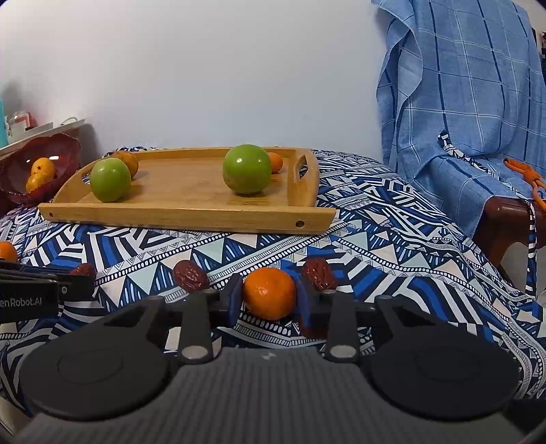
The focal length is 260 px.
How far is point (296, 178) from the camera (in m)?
0.332
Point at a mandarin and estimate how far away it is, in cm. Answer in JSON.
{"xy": [270, 294], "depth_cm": 12.8}
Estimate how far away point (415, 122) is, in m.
0.524
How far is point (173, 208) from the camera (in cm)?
23.1
